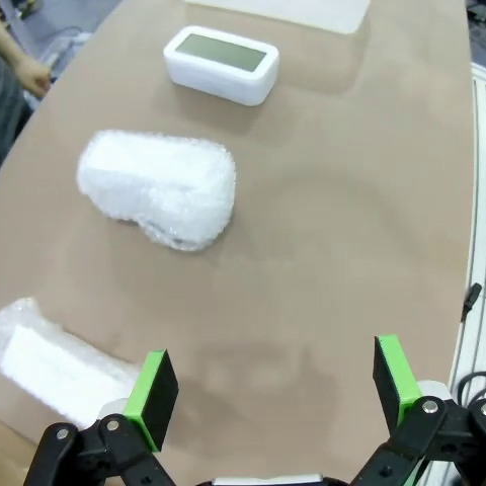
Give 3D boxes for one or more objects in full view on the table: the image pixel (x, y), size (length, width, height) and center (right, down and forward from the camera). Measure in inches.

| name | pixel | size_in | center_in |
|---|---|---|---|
| bubble-wrapped white package | [179, 191] | [5.9, 3.5, 3.3] | [-3.2, -1.8, 13.7] |

